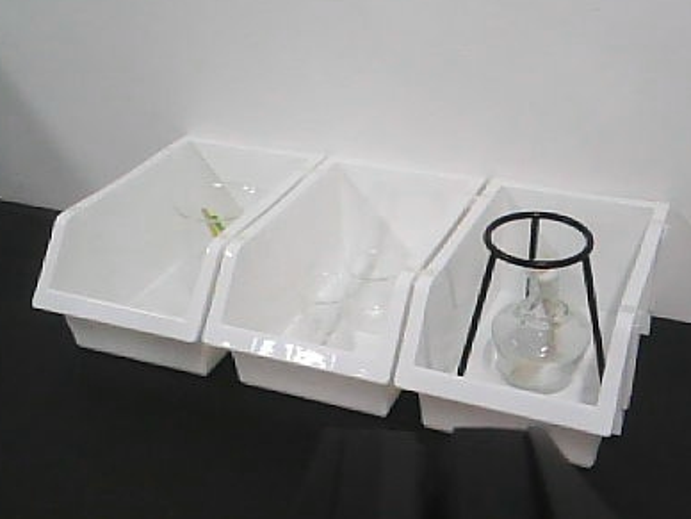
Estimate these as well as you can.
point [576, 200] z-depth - 29.5in.
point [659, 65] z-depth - 26.5in.
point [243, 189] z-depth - 35.3in.
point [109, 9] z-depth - 34.5in.
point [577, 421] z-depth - 22.6in.
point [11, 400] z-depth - 29.2in.
